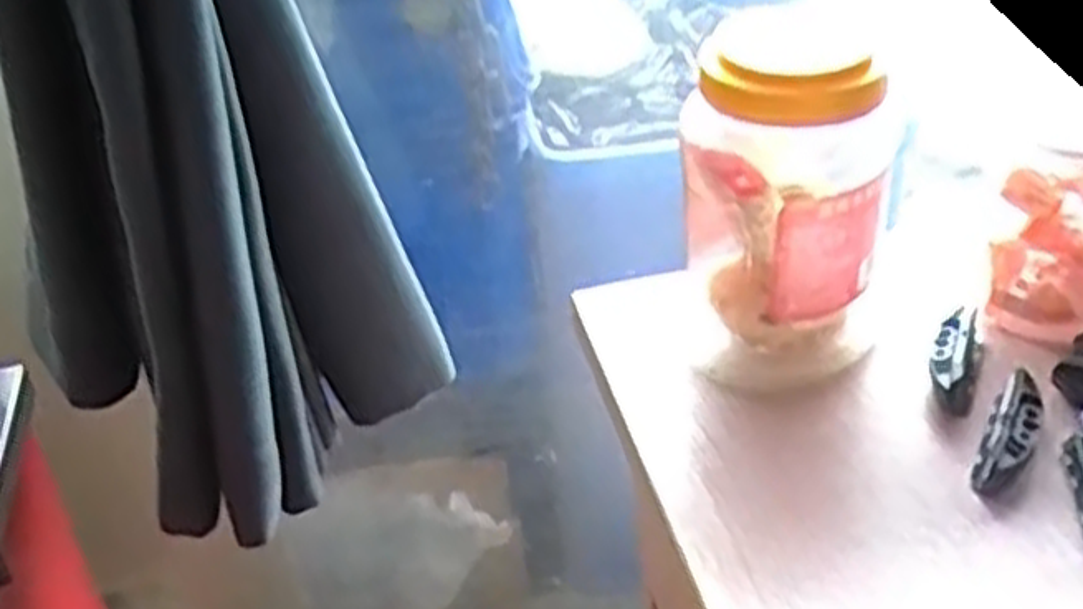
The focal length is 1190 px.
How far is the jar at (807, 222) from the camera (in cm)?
57.4
